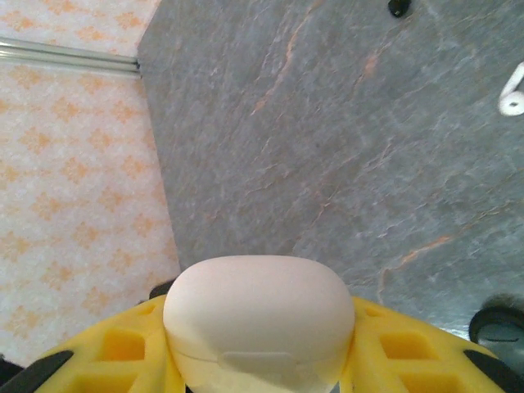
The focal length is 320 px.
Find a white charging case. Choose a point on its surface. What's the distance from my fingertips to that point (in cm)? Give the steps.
Where the fingertips would meet: at (266, 314), depth ~ 9.3 cm
White charging case: at (255, 323), depth ~ 6.8 cm
Ahead = object depth - fingertip depth = 6.8 - 9.3 = -2.5 cm
Right of the fingertips ~ -0.2 cm
Down from the fingertips ~ -0.8 cm
Distance = sqrt(ahead**2 + right**2 + down**2) = sqrt((-2.5)**2 + (-0.2)**2 + (-0.8)**2) = 2.6 cm
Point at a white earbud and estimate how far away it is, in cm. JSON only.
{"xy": [512, 98], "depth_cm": 21.0}
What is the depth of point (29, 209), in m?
0.637
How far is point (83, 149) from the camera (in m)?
0.718
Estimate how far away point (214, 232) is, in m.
0.558
